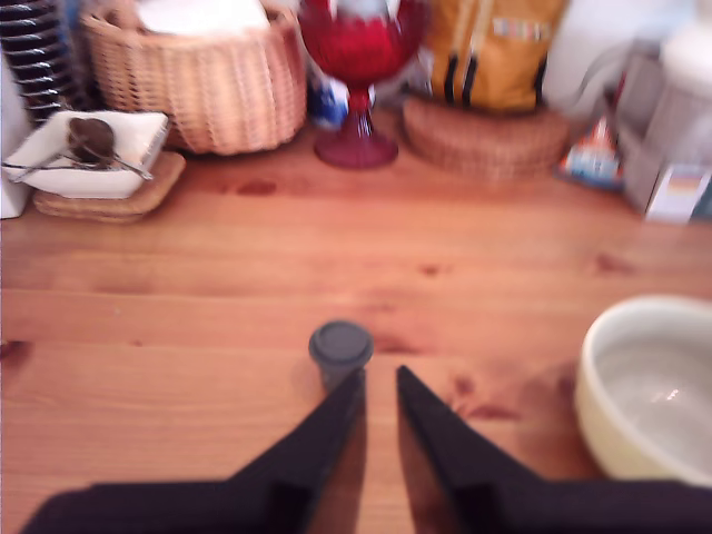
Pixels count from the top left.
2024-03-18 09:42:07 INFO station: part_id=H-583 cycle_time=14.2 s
which one is more distant the point at column 651, row 384 or the spot at pixel column 397, row 127

the spot at pixel column 397, row 127

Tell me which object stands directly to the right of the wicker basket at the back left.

the red glass goblet

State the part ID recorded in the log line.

The part ID recorded in the log line is H-583.

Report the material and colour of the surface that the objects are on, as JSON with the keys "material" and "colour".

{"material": "wood", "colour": "reddish brown"}

What is the distance between the camera and the wooden table at column 223, row 288? No need to be exact.

0.39m

How far away does the grey coffee capsule at column 339, row 346 sit from the point where this was shot? No need to be exact.

0.29m

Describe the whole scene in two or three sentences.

A wooden table is seen from a gripper whose two dark fingers reach in from the bottom, towards a small dark grey object. A pale, round bowl sits at the right edge. Along the back are a wicker basket, a red glass goblet, a small white dish, a yellow-orange package and other blurry items.

